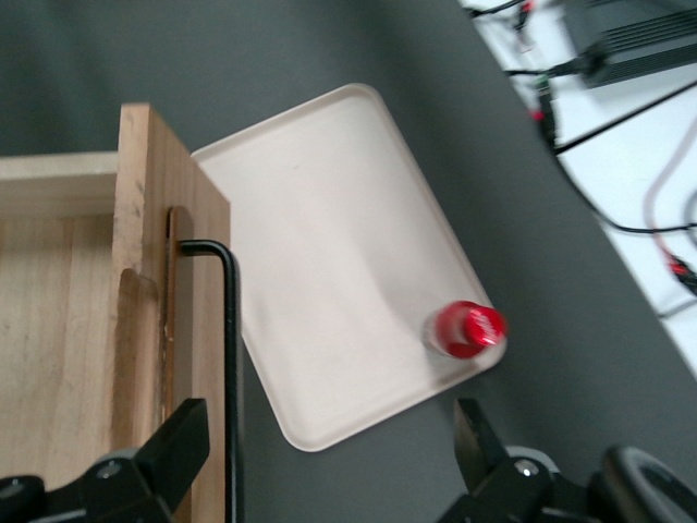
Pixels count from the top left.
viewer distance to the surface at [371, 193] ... 0.512m
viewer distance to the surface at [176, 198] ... 0.196m
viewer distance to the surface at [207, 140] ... 0.531m
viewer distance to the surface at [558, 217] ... 0.501m
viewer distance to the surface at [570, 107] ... 0.530m
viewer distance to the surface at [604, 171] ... 0.512m
